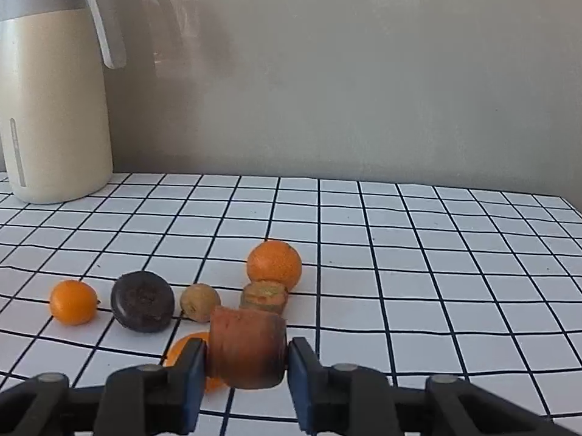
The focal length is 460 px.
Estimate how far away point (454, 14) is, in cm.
45.3
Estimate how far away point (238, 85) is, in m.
0.534
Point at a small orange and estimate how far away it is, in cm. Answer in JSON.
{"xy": [73, 301], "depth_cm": 29.1}
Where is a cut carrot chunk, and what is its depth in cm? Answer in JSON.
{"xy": [263, 297], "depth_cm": 29.2}
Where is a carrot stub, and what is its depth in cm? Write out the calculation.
Position in the image: (248, 346)
Edge pixels: (245, 389), (248, 308)
Apparent size = √((248 - 245)² + (389 - 308)²) = 81 px
True size ≈ 2.6 cm
Depth = focal length × true size / apparent size = 460 × 2.6 / 81 = 14.8 cm
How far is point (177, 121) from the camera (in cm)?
56.5
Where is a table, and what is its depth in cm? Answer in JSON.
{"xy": [502, 255], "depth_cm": 37.6}
